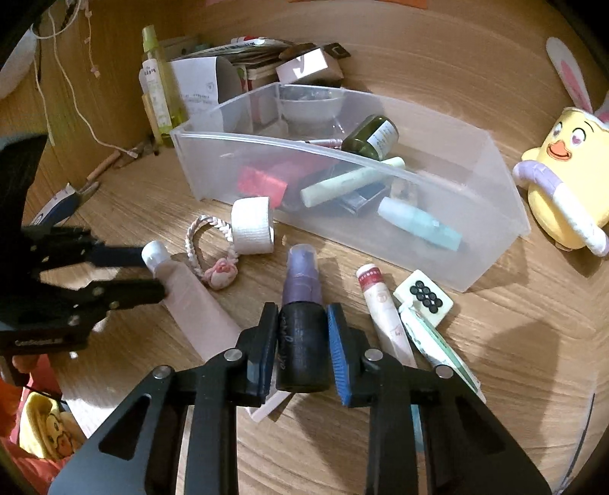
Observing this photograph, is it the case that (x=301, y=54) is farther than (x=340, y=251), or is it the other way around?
(x=301, y=54)

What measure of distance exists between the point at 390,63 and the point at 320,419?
397 mm

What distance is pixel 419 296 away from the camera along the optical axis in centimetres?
12.5

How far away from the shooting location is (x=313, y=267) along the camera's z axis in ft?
0.454

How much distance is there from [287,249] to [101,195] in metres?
0.314

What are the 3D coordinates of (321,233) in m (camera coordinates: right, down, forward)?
(0.016, -0.015, 0.173)

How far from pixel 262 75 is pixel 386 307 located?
1.033ft

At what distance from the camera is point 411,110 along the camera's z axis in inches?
7.49

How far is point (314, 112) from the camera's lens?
249 millimetres

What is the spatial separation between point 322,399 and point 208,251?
13.4cm

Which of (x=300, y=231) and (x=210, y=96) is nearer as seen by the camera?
(x=300, y=231)

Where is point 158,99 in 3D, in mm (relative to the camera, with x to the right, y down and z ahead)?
(-211, -228, 247)

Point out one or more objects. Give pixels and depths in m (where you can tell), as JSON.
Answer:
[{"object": "clear bin", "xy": [342, 152]}, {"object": "dark spray bottle", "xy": [302, 342], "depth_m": 0.100}]

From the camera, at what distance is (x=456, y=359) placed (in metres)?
0.097

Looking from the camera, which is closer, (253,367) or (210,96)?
(253,367)

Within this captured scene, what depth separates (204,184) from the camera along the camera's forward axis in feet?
0.638

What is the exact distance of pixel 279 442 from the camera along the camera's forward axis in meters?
0.092

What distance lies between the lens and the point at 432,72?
212 mm
